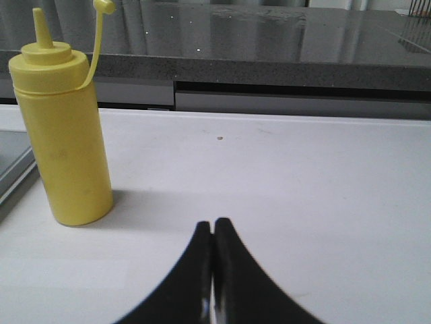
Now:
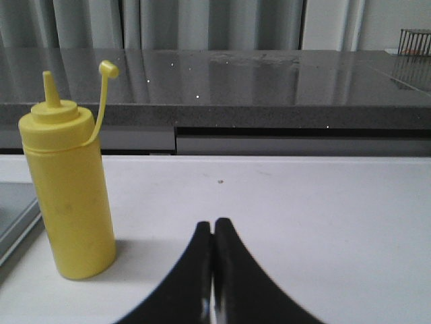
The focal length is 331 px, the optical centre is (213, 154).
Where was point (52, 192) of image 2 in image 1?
[46, 136]
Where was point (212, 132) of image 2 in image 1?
[212, 88]
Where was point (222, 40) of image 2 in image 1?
out of view
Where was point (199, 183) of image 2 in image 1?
[197, 139]
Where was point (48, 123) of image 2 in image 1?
[40, 62]
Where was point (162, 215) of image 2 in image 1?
[160, 169]
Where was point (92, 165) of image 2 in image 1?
[87, 111]
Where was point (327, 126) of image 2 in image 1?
[332, 85]
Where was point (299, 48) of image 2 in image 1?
[306, 6]
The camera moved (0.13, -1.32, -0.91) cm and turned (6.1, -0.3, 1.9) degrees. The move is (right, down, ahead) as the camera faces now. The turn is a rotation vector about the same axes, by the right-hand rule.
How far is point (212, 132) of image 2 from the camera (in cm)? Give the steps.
Same point in image 1: (212, 88)
Lens distortion: small
Corrected for the turn = (212, 88) rotated by (-6.1, 0.3, -1.9) degrees = (212, 124)
Disparity in y = 124 − 132 = -8 px, too small to triangulate
Depth by eye ≈ 59.8 cm
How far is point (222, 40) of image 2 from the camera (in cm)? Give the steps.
Same point in image 1: out of view, so can't triangulate
Depth by eye ≈ 112.6 cm
